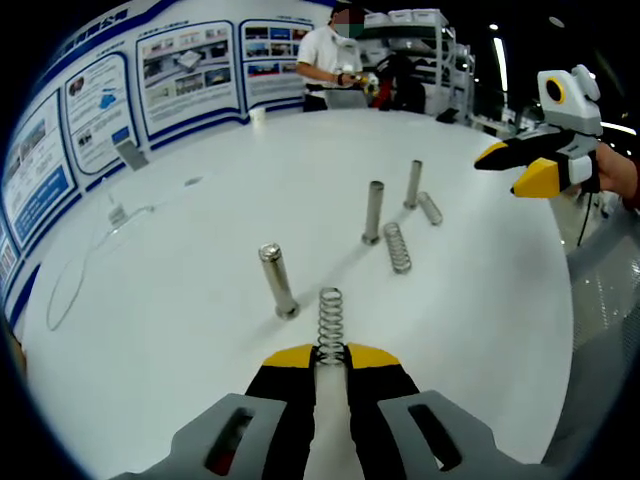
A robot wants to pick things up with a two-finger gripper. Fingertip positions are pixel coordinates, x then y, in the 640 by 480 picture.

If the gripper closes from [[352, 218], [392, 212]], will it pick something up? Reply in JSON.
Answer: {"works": true}

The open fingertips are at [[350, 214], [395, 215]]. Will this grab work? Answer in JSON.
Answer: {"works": true}

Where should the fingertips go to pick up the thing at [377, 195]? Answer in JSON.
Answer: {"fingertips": [[352, 219], [394, 214]]}

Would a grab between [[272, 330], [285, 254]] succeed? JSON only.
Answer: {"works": true}

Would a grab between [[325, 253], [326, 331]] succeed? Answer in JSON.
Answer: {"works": false, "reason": "misses"}

